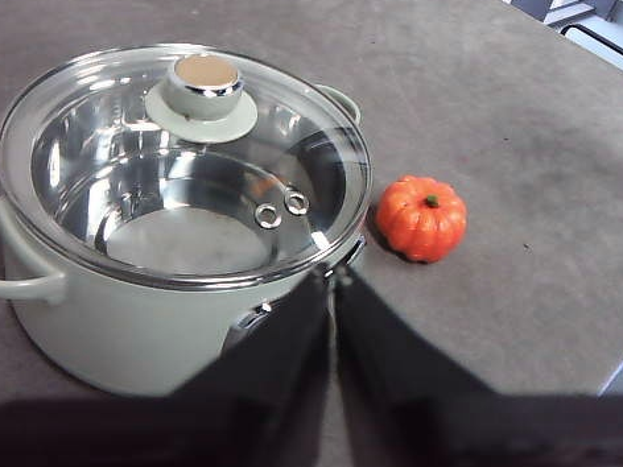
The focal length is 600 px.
farthest of the lid and the pot ... lid
nearer the camera, the table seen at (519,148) or the pumpkin ... pumpkin
breadth of the pumpkin (cm) ... 8.0
